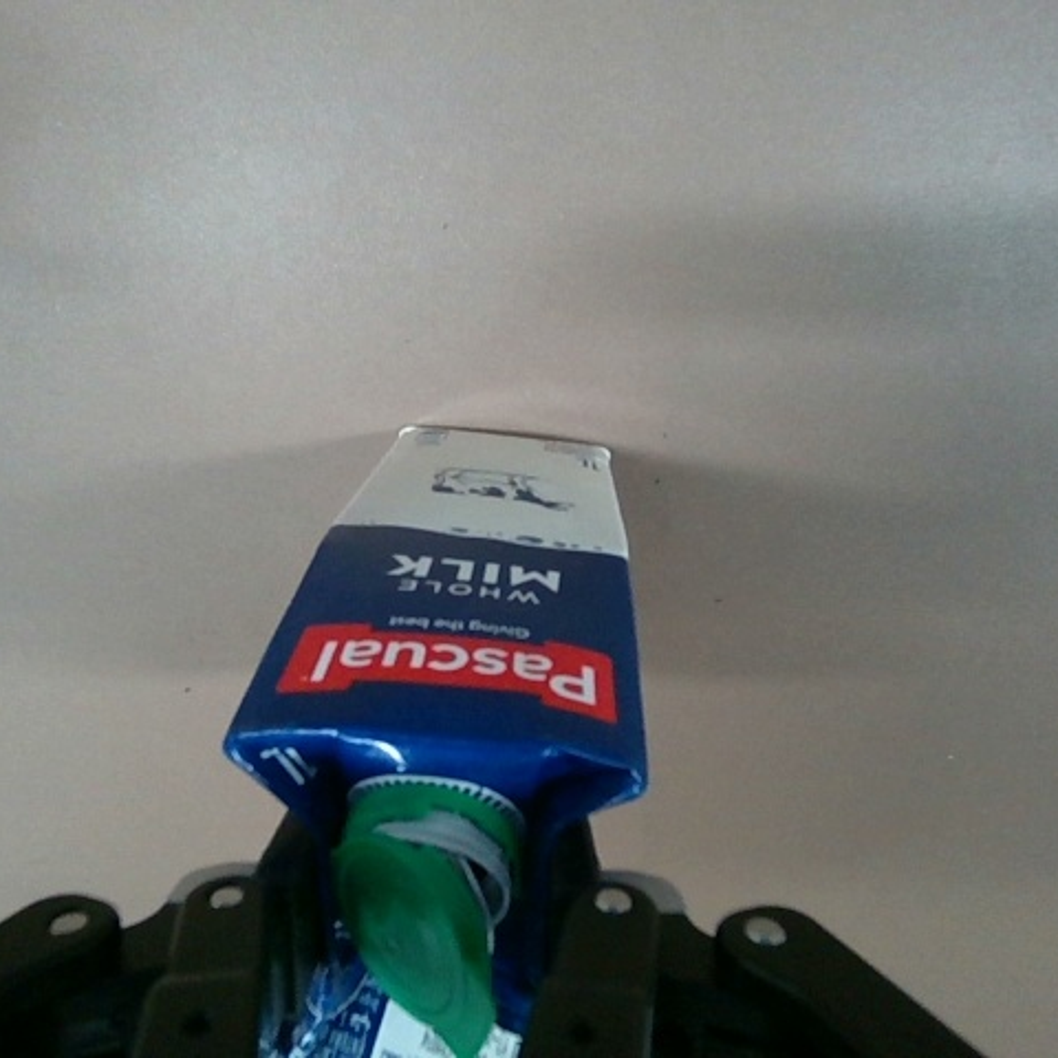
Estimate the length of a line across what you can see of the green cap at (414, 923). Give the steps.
Real span ≈ 3.4 cm
Opposite edges: (401, 1008), (438, 779)
Span in pixels = √((438 - 401)² + (1008 - 779)²) = 232 px
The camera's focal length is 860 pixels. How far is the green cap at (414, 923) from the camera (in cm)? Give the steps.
Distance from the camera = focal length · real span / span in pixels = 860 · 3.4 / 232 = 12.6 cm
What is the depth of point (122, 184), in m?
0.29
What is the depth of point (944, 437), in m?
0.30
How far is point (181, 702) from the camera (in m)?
0.35
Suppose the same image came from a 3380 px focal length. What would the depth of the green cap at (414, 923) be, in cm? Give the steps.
Distance from the camera = focal length · real span / span in pixels = 3380 · 3.4 / 232 = 49.5 cm
